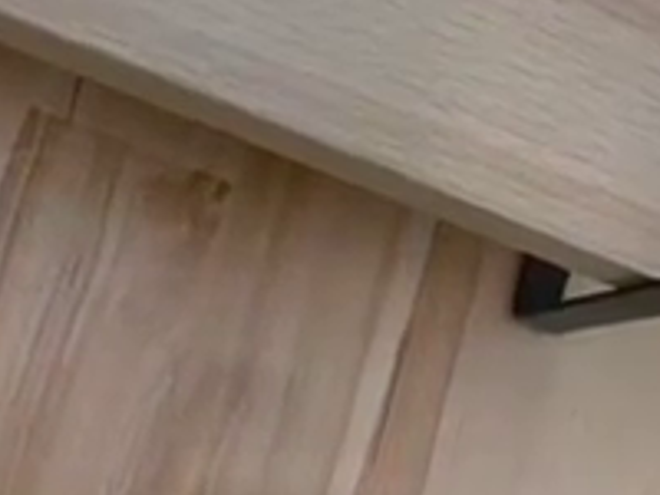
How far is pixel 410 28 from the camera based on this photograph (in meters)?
0.190

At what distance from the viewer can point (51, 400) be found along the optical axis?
20.1cm

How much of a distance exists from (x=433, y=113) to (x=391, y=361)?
0.058 m

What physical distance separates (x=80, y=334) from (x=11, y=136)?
4.2cm

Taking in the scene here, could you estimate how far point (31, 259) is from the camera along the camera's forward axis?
0.676 feet

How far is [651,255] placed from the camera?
19.5 centimetres

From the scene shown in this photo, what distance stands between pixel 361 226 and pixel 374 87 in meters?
0.048

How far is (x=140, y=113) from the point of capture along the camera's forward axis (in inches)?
8.60

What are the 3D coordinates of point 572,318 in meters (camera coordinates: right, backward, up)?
(0.047, -0.218, -0.015)

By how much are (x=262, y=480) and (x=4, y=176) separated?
79mm

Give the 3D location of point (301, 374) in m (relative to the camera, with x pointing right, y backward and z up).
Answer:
(-0.006, -0.217, -0.026)

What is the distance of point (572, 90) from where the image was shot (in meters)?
0.197

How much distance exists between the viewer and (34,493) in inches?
7.74

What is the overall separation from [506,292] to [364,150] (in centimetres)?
6.6

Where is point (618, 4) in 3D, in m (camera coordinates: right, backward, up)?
(0.050, -0.203, 0.042)

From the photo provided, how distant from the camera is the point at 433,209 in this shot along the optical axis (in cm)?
19.2

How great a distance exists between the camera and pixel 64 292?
0.206 meters

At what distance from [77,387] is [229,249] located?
0.137 feet
